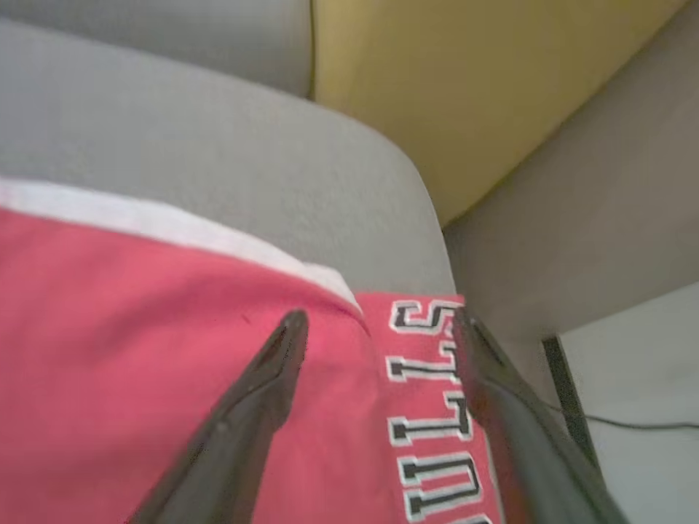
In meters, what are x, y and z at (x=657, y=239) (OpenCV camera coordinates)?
(0.350, -0.027, 0.381)

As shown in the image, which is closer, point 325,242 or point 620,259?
point 325,242

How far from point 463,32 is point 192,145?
0.27 m

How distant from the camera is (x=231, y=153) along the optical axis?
252mm

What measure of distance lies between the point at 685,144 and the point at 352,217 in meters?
0.36

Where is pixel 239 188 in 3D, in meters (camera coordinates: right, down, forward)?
(-0.070, -0.047, 0.238)

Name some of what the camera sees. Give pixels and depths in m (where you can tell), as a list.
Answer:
- red knit garment (89, 350)
- rounded yellow backrest (490, 88): 0.400 m

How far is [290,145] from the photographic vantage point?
28.2 cm

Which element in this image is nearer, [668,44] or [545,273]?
[668,44]

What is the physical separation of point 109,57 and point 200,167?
114 millimetres

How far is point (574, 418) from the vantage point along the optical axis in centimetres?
68.5

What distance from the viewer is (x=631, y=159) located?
392mm

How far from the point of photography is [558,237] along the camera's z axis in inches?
18.72

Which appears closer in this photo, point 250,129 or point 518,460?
point 518,460

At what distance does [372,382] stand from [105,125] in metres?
0.21

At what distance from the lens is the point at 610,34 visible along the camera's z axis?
0.35 metres

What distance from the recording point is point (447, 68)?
1.237 ft

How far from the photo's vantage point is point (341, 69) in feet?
1.37
